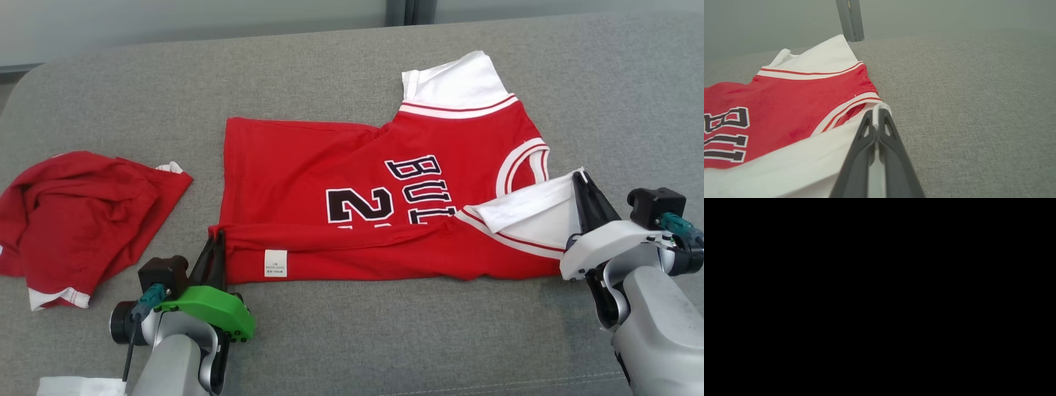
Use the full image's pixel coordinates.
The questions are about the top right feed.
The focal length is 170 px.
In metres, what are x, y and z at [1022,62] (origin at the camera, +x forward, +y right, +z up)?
(0.253, 0.206, 0.053)

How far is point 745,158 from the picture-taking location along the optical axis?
15.2cm

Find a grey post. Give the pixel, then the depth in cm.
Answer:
(847, 8), 58.1 cm

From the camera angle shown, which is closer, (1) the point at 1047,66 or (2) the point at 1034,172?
(2) the point at 1034,172

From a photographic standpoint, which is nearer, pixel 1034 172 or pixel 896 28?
pixel 1034 172

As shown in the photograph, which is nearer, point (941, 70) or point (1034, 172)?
point (1034, 172)

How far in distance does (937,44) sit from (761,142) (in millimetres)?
301

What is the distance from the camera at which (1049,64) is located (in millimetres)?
247

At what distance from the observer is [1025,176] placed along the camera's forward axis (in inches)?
5.55

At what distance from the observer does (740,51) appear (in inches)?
25.61

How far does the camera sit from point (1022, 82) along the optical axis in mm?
221

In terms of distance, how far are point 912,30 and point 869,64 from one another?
0.446 meters

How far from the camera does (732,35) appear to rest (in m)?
0.607

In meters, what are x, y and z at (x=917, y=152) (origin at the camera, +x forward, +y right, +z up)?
(0.157, 0.034, -0.049)

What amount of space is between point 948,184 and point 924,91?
0.109 meters

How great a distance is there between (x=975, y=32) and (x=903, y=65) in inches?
7.79

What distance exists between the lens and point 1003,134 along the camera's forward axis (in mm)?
168

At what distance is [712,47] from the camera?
24.84 inches
